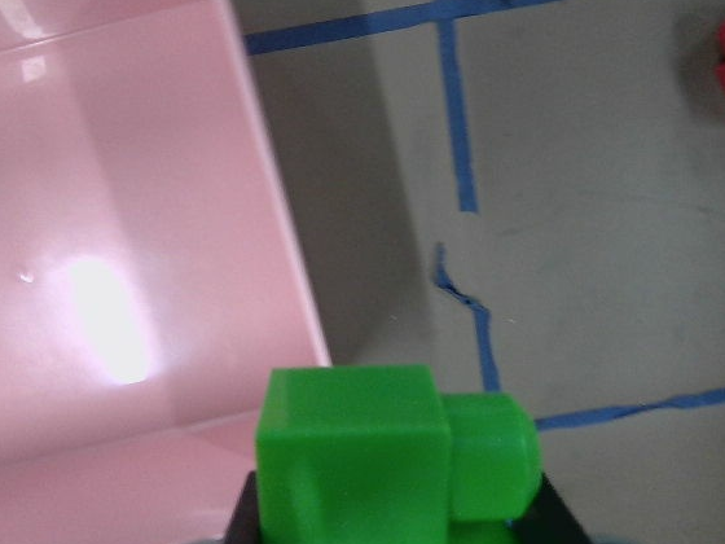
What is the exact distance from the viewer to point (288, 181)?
0.325 metres

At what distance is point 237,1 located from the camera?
0.304m

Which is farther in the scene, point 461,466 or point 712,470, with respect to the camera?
point 712,470

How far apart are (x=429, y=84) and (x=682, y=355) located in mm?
218

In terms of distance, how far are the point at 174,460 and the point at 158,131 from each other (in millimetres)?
176

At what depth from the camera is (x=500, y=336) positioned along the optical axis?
35.2 cm

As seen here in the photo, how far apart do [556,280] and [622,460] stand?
0.412 feet

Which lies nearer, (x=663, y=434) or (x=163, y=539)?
(x=163, y=539)

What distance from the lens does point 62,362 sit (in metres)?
0.340

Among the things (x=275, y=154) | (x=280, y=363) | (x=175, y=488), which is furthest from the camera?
(x=280, y=363)

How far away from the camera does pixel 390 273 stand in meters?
0.340

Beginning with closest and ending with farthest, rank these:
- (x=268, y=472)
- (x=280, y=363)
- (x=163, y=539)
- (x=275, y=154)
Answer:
(x=268, y=472) → (x=163, y=539) → (x=275, y=154) → (x=280, y=363)

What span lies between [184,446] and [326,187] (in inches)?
6.52

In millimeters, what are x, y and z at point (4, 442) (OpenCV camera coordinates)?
(-212, 101, 350)

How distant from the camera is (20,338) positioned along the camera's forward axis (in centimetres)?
33.5

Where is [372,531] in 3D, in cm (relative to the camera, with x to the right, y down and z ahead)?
(0.2, 5.1, 11.6)

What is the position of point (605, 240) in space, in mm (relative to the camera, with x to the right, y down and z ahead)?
(136, -18, 341)

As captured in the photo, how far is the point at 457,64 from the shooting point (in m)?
0.316

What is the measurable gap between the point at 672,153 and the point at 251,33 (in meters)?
0.234

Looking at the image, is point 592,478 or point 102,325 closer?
point 102,325

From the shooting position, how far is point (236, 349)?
343mm

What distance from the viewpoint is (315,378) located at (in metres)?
0.134

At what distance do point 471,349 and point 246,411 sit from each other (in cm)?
13.7
